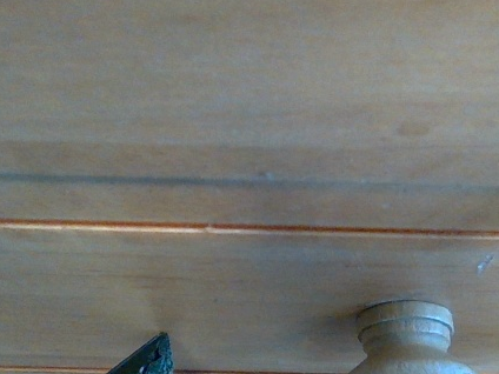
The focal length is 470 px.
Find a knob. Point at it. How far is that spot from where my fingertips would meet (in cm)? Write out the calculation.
Where the fingertips would meet: at (353, 343), depth ≈ 10.0 cm
Knob: at (411, 365), depth ≈ 7.7 cm
Forward = object depth − fingertip depth = 7.7 − 10.0 = -2.3 cm
Right of the fingertips ≈ 0.8 cm
Down from the fingertips ≈ -0.2 cm
Distance = √(forward² + right² + down²) = √((-2.3)² + 0.8² + (-0.2)²) = 2.4 cm
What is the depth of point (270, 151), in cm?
5.4
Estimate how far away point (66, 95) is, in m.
0.048
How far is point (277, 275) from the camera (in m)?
0.076
